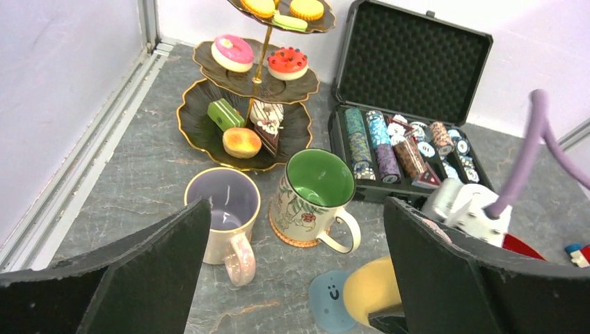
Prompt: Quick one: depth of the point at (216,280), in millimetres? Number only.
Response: 407

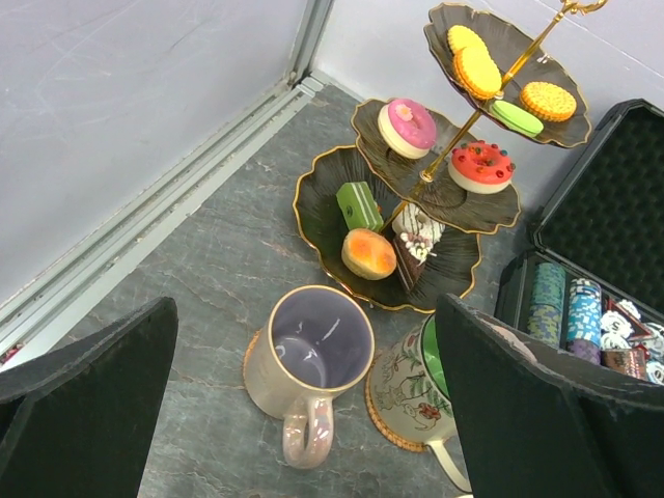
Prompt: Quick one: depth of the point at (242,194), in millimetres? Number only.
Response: 547

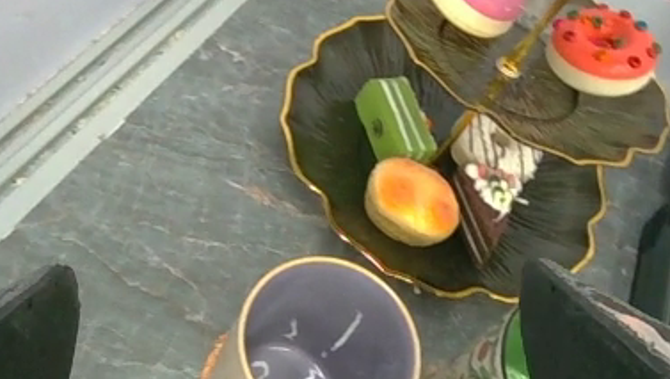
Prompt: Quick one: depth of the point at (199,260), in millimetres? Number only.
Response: 484

